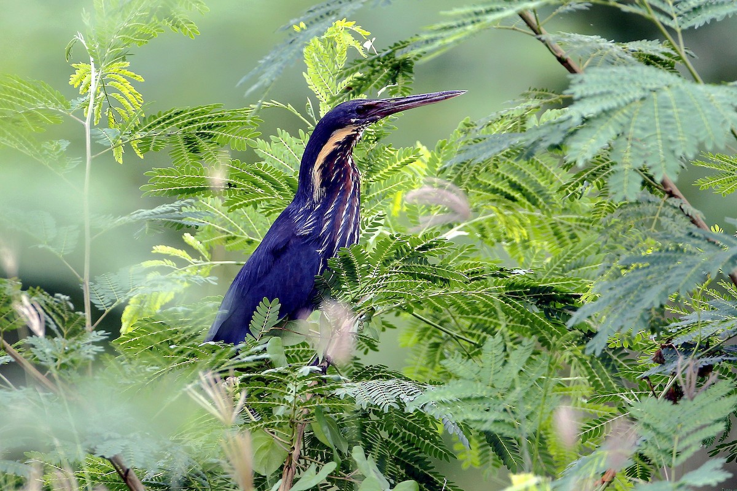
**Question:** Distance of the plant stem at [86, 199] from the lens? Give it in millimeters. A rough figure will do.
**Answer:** 739

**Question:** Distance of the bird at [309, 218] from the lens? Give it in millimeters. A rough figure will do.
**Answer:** 948

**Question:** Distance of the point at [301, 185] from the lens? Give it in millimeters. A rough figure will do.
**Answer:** 949

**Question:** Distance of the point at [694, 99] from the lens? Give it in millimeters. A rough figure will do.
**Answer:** 585

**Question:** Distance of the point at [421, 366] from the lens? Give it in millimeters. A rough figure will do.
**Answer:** 894

